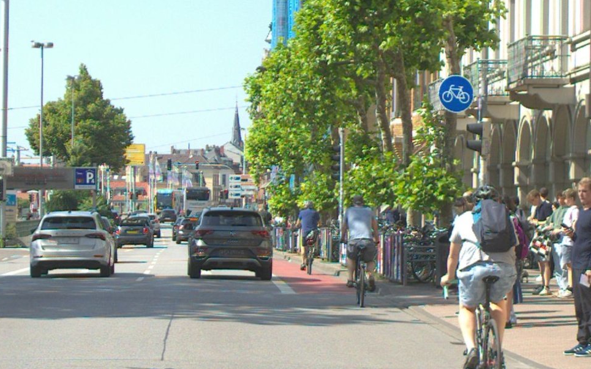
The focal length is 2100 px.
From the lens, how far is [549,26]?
5504 centimetres

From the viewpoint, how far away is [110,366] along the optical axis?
60.3ft

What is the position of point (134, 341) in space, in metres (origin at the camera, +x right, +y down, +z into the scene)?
(-1.70, 1.65, 22.11)

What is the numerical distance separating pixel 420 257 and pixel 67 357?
20288 millimetres

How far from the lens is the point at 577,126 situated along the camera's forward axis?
5045 cm

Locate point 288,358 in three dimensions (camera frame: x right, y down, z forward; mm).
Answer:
(-64, 1683, 20344)

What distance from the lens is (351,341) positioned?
945 inches

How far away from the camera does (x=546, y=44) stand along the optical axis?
158 feet

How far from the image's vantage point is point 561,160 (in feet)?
174

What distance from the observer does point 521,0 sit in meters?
58.0

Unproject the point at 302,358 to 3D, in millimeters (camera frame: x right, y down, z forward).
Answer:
(72, 1690, 20405)

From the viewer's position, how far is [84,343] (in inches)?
856

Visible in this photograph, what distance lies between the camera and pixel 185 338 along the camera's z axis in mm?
22901
